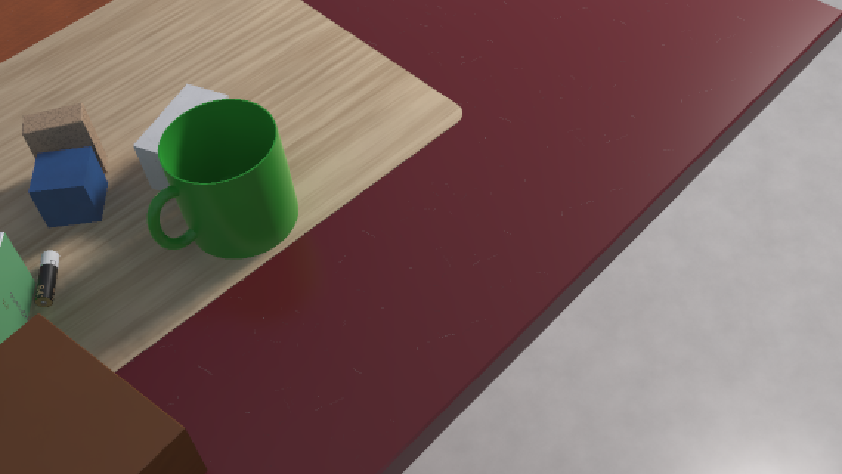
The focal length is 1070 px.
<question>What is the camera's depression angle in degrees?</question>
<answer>50</answer>
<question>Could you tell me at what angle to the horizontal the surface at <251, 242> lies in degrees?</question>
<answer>89</answer>
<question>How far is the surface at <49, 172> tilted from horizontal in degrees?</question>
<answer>0</answer>
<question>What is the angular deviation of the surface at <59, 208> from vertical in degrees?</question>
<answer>0</answer>
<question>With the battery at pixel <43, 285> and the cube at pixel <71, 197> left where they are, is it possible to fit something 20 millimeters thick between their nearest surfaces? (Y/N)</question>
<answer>Y.</answer>
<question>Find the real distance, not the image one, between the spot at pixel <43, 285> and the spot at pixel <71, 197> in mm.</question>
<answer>82</answer>
